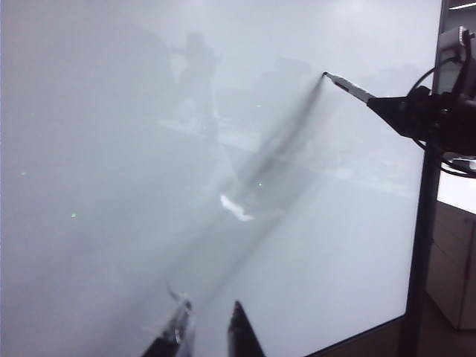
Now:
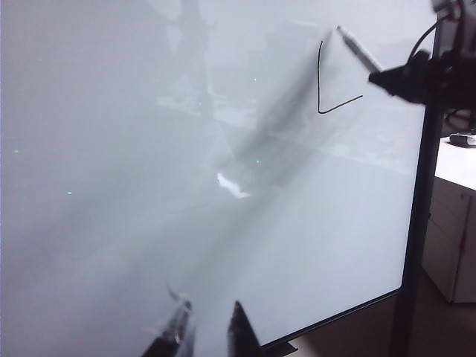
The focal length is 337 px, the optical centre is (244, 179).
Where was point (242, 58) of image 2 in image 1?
[246, 84]
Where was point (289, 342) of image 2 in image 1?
out of view
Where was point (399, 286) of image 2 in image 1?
[403, 313]
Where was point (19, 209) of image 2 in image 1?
[24, 230]
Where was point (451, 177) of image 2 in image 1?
[454, 201]
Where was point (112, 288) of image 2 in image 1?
[113, 311]
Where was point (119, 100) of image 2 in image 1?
[126, 124]
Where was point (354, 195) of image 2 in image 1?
[357, 219]
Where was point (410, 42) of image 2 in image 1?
[410, 69]
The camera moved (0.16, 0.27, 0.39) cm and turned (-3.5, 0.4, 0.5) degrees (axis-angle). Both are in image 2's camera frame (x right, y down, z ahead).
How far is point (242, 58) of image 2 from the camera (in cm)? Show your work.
In image 1: (246, 84)
Lens distortion: small
Without the rotation = (246, 84) rotated by (3.5, -0.4, -0.5) degrees = (243, 61)
Disparity in y = 61 - 58 = 3 px, too small to triangulate
Depth by eye: about 45.2 cm
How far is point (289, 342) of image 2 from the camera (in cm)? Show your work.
In image 1: out of view, so can't triangulate
Depth by eye: about 67.4 cm
